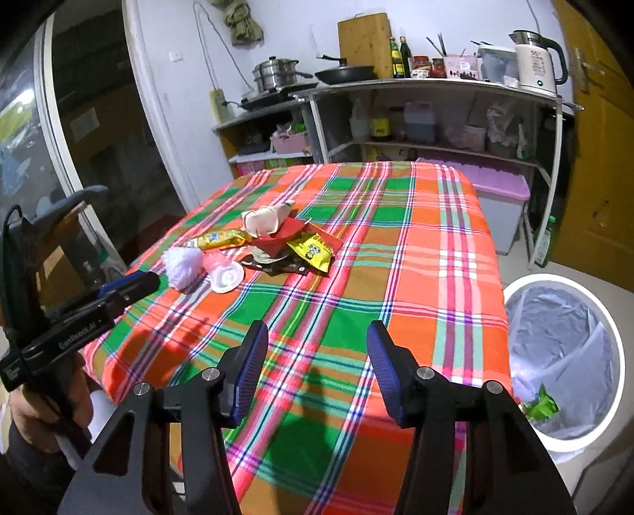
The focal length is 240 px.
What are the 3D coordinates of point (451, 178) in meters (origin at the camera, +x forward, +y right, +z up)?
(0.382, 0.253, 0.162)

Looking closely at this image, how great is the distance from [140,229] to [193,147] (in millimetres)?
1475

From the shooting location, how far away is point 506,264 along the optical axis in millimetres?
823

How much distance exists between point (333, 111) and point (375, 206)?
96.5 cm

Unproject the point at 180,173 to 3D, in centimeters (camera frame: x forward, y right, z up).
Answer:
(124.7, -82.3, 56.5)

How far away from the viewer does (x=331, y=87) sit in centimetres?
79.8

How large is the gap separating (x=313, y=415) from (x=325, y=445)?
0.97 inches

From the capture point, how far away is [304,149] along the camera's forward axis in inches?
42.37

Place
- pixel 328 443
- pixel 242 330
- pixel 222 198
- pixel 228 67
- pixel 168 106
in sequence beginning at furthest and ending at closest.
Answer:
pixel 228 67 → pixel 168 106 → pixel 222 198 → pixel 242 330 → pixel 328 443

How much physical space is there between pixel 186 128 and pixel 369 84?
3.486 feet

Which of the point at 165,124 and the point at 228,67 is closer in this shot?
the point at 165,124

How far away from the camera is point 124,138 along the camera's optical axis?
1650 mm

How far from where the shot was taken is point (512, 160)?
74.1 cm

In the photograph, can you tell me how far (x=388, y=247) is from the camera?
10.84 inches

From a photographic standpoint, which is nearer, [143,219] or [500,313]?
[500,313]

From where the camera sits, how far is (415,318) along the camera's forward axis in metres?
0.196

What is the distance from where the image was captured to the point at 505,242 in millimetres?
818

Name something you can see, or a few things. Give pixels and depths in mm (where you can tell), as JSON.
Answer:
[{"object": "foam net", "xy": [182, 266]}, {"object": "kettle", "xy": [535, 65]}, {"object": "metal shelf", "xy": [436, 85], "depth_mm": 635}, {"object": "green wrapper", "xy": [543, 404]}, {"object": "white bin", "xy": [571, 357]}, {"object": "purple-lidded box", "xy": [503, 194], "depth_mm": 691}]
